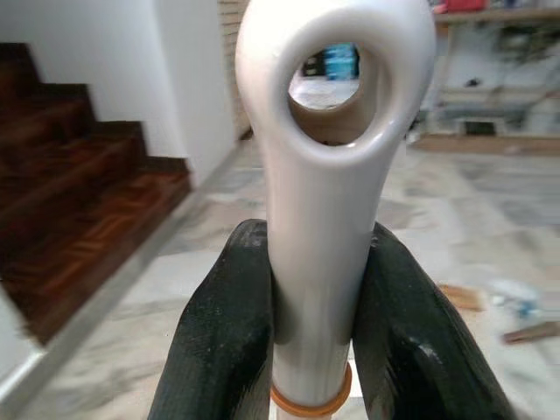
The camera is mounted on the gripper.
- the broom at 320,202 distance from viewpoint: 6.0 cm
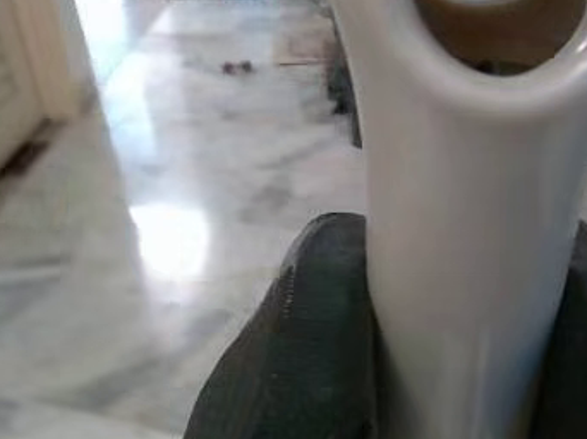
- the white handle at 476,215 distance from viewpoint: 6.0 cm
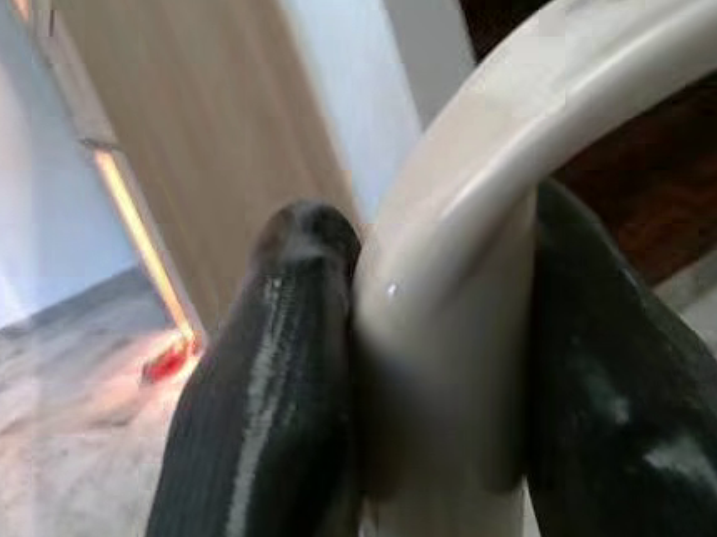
- the point at 411,267 distance from viewpoint: 6.3 cm
